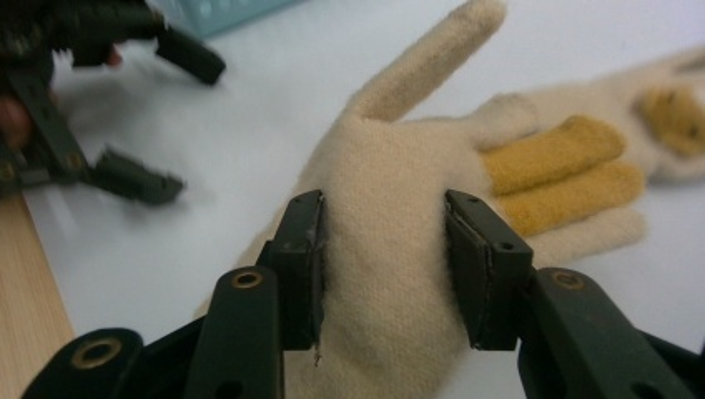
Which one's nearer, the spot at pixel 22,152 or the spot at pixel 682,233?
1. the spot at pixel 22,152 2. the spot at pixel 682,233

1

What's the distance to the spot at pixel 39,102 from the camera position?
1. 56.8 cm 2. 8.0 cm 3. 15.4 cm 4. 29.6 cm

3

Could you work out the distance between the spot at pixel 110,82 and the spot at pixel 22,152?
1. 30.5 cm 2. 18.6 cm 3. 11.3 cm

3

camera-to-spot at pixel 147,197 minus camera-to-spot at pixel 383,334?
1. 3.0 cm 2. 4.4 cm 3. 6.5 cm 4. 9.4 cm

4

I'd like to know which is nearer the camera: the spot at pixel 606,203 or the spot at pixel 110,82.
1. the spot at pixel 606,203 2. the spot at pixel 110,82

1

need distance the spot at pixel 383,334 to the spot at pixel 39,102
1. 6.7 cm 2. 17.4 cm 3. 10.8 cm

2

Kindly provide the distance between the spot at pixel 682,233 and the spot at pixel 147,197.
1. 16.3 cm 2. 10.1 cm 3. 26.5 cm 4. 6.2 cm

3

